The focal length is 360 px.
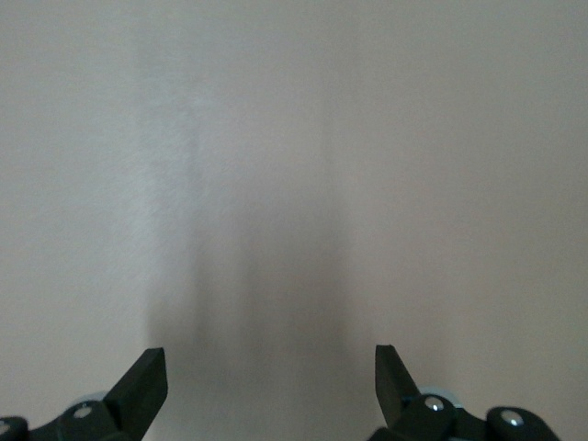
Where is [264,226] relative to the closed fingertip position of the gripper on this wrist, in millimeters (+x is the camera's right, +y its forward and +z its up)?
(-13, 97, 56)

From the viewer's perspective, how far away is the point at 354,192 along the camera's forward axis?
0.275 meters

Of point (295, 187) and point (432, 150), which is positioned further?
point (432, 150)

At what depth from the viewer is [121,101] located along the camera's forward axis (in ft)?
0.795

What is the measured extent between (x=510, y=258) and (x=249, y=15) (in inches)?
11.37

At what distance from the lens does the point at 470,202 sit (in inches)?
11.64

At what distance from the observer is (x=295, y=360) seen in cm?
26.3

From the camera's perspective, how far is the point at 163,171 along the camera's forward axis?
0.810 feet

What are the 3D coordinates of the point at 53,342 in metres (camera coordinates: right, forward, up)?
(-0.159, 0.231, -0.079)

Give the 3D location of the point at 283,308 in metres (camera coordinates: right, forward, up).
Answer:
(-0.009, 0.262, -0.064)

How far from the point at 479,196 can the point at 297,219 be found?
15.8 centimetres

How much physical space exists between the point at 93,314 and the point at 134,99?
14.9 centimetres

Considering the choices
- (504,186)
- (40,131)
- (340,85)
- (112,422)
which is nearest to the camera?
(112,422)

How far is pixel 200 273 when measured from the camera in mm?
251

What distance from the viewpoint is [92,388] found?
235 mm

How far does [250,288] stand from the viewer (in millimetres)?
258

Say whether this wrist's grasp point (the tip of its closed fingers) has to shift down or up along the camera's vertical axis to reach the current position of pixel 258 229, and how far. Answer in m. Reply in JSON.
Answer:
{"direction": "up", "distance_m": 0.054}

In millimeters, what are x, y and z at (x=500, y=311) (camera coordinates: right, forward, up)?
(173, 299, -76)

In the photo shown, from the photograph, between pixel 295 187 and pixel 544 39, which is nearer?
pixel 295 187

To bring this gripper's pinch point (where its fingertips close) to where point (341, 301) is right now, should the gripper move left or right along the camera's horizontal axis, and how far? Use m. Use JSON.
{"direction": "right", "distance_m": 0.045}

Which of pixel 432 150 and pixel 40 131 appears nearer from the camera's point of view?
pixel 40 131

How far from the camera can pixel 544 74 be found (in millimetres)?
314

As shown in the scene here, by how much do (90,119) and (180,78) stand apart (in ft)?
0.219

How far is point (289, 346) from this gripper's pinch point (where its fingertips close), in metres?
0.104

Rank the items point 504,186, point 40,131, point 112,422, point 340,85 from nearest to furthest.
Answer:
point 112,422
point 40,131
point 340,85
point 504,186

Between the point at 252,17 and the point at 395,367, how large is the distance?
254mm

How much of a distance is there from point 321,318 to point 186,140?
163 mm
